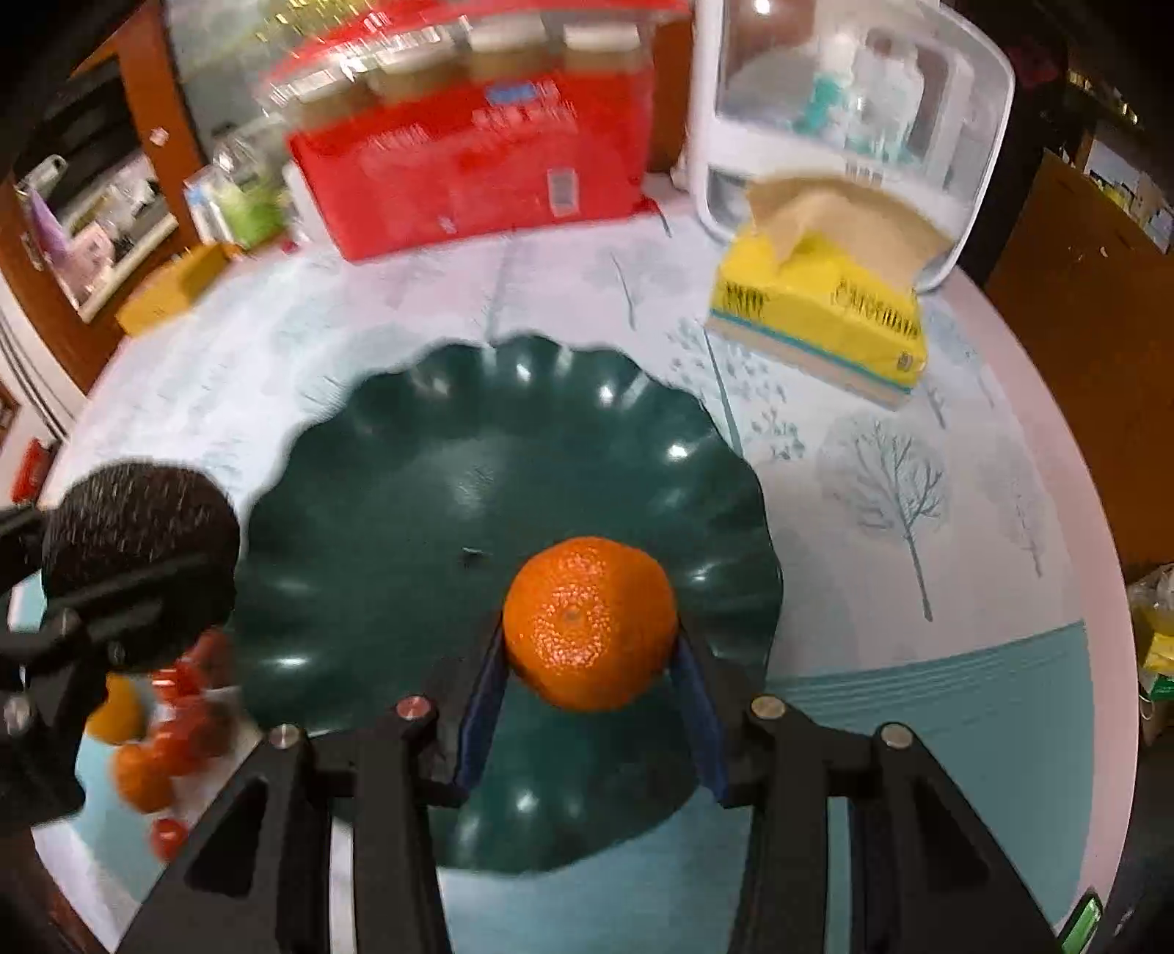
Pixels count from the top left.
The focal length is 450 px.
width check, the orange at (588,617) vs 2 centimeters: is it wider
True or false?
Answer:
true
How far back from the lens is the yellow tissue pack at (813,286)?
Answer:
about 20.6 centimeters
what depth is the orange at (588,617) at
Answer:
about 10.4 centimeters
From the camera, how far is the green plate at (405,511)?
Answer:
about 19.8 centimeters
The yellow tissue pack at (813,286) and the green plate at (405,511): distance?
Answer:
about 24.5 centimeters
